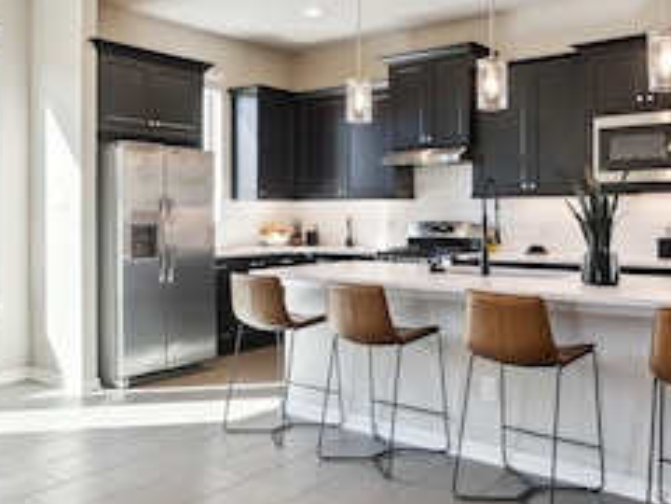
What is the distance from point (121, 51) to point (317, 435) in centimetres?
312

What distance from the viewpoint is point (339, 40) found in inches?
291

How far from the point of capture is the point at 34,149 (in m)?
5.29

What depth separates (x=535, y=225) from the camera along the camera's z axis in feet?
20.8

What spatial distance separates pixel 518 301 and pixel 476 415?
960 millimetres

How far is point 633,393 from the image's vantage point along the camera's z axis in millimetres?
3369

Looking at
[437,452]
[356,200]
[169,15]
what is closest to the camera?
[437,452]

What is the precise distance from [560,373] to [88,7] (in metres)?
3.89

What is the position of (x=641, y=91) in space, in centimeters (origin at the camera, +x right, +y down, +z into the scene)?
(220, -120, 547)

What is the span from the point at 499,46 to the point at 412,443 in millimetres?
3943

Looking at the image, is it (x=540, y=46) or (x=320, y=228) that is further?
(x=320, y=228)

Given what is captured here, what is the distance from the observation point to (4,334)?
17.2 feet

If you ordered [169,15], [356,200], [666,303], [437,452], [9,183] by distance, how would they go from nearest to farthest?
1. [666,303]
2. [437,452]
3. [9,183]
4. [169,15]
5. [356,200]

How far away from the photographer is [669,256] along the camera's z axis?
18.9 feet

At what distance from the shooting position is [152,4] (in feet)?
19.0

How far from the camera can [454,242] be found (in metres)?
6.65

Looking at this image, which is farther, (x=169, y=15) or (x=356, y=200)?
(x=356, y=200)

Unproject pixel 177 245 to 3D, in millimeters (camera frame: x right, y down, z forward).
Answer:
(-1261, -68, 5547)

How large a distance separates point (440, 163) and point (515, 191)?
0.90 m

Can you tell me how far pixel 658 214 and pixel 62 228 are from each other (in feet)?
14.9

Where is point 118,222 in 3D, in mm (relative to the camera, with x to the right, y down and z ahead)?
(-1602, -225, 5132)

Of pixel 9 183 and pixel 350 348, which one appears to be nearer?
pixel 350 348

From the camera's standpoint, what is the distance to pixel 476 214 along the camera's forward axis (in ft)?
22.0
